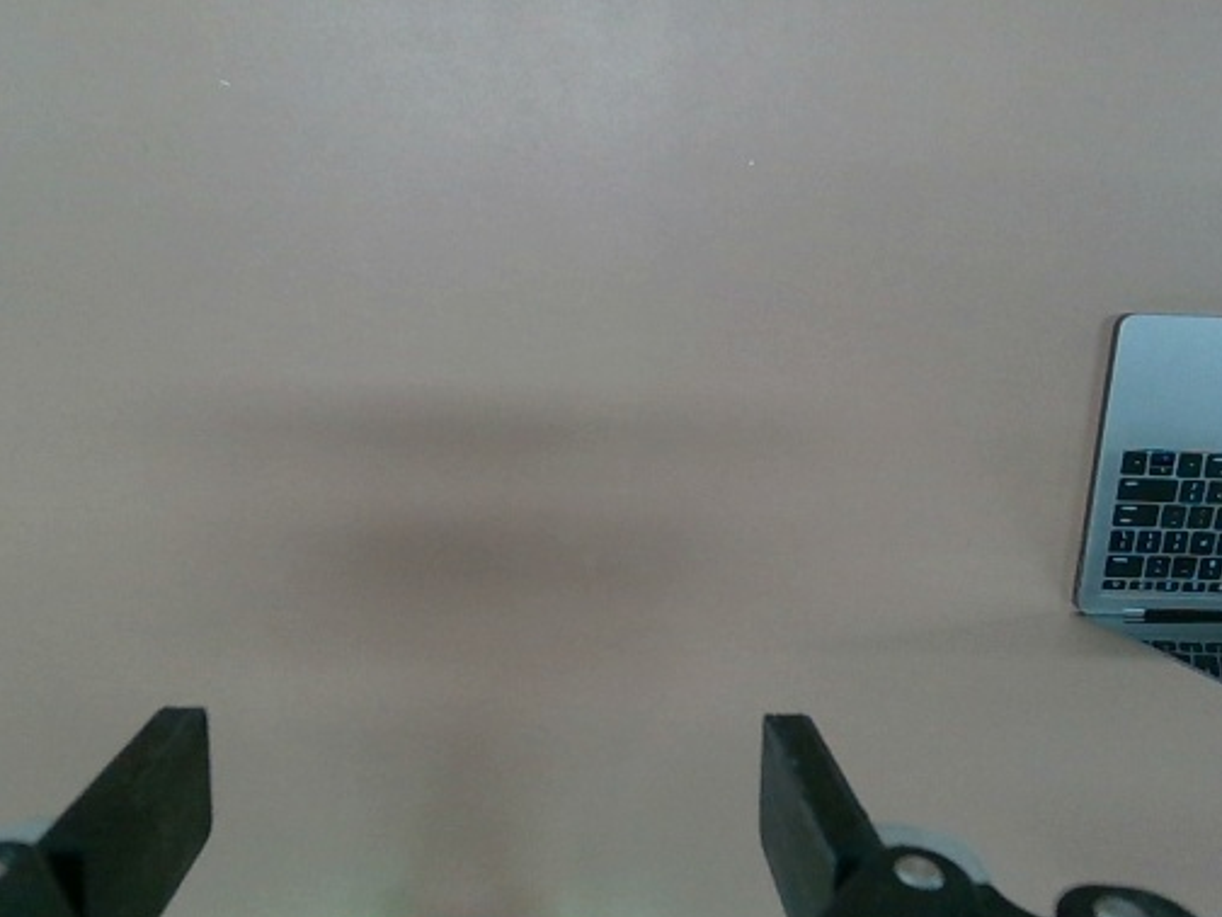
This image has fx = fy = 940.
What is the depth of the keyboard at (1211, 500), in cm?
66.7
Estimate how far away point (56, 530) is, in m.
0.625
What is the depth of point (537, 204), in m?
0.592
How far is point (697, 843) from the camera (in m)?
0.677
